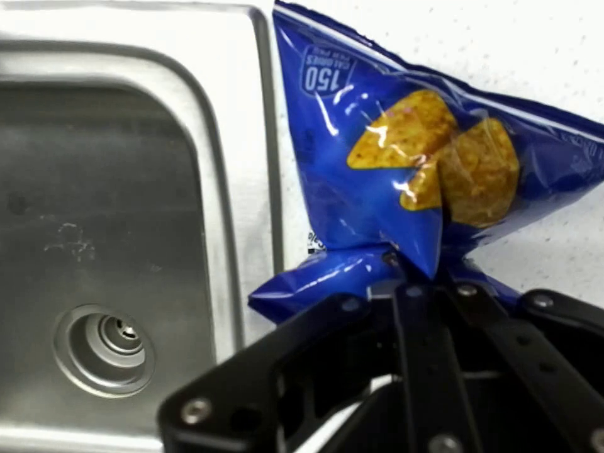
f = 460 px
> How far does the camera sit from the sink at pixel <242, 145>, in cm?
26.3 cm
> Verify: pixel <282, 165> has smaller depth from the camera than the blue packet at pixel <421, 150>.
No
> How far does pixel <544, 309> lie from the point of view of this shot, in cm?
11.1 cm
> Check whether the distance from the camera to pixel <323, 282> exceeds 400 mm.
No
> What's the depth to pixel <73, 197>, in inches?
17.5 in
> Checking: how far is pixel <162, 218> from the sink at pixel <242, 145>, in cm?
20.2 cm
